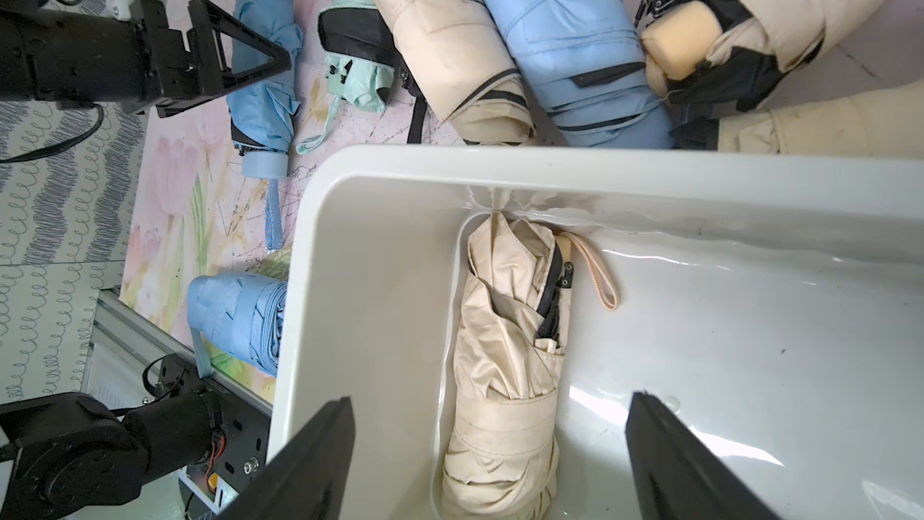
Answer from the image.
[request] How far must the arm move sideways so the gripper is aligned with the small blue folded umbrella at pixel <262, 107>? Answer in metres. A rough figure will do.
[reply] left 0.21 metres
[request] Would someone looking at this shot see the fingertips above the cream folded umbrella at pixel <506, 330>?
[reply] no
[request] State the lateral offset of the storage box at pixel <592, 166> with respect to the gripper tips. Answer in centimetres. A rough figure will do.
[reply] right 3 centimetres
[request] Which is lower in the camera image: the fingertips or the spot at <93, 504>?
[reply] the spot at <93, 504>
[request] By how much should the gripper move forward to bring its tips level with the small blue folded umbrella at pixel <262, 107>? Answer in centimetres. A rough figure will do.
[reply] 28 centimetres
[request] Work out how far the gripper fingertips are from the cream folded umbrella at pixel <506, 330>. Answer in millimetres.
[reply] 105 millimetres
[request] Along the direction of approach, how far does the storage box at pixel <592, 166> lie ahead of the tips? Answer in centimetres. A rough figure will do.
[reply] 3 centimetres
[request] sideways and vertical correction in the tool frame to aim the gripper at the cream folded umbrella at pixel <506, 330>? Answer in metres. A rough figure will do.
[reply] right 0.01 metres; down 0.06 metres
